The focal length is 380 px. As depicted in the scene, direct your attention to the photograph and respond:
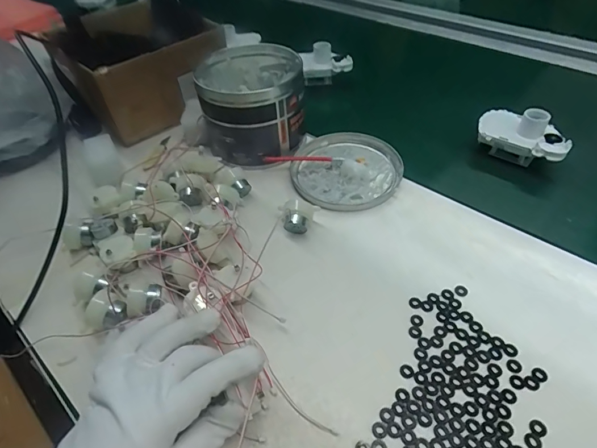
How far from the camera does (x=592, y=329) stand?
0.311 metres

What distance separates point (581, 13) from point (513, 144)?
3.082 ft

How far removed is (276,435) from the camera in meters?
0.272

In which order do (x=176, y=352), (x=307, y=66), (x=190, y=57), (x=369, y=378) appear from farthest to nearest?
(x=307, y=66) > (x=190, y=57) > (x=369, y=378) > (x=176, y=352)

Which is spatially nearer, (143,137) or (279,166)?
(279,166)

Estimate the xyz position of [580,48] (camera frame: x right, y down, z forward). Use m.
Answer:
(0.487, -0.302, 0.664)

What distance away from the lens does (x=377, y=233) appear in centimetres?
40.0

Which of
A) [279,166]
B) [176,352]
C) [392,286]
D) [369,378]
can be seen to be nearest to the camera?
[176,352]

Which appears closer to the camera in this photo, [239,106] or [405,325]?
[405,325]

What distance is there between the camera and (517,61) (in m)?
0.657

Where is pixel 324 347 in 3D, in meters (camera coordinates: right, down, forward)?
(0.022, 0.103, 0.321)

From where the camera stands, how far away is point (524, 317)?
1.060ft

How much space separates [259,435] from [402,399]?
0.107 m

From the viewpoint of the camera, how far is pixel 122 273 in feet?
1.218

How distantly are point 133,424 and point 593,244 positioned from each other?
0.433m

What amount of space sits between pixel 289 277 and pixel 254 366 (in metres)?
0.111

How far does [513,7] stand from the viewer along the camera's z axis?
105.8cm

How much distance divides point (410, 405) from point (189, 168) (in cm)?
32.7

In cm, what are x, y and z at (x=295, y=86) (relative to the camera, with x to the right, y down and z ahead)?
(-0.4, -15.6, 43.8)

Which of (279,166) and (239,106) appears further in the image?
(279,166)

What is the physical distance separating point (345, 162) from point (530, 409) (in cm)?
29.9

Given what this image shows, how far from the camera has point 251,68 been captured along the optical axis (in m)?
0.515

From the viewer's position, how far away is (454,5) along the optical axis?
106.4 cm
